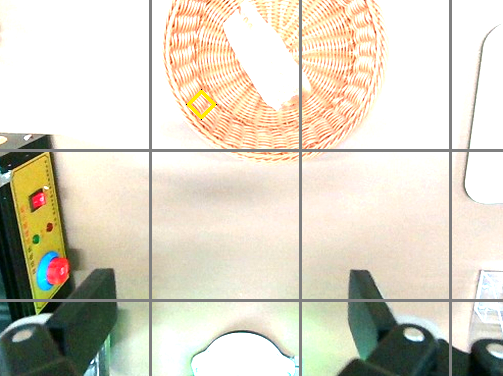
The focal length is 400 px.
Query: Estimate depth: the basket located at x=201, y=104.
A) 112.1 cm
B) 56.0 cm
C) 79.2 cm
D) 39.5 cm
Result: B) 56.0 cm
